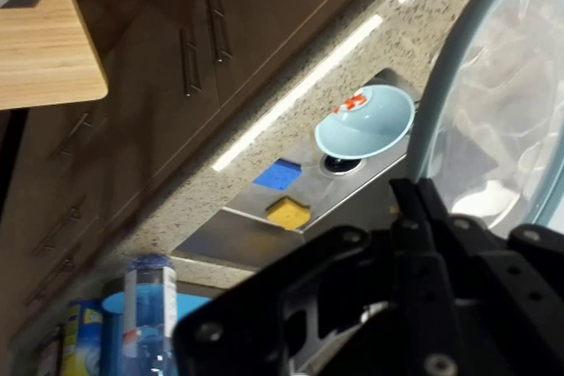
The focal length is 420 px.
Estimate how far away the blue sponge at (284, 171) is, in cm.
97.6
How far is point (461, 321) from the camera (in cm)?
8.9
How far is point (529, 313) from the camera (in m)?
0.083
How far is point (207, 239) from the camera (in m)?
0.867
